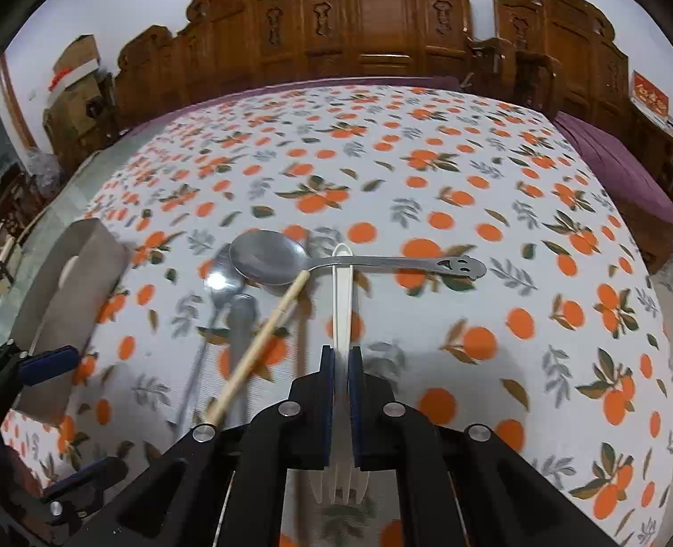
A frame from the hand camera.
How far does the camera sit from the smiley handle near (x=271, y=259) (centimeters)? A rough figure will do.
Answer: 18 cm
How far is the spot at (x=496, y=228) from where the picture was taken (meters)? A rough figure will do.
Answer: 0.19 m
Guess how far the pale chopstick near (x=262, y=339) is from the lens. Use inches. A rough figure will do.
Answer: 6 in
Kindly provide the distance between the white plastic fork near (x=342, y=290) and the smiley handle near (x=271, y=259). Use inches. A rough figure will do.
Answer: 2 in
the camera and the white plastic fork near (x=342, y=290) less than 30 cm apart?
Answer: yes
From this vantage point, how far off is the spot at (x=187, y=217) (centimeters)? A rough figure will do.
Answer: 24 cm
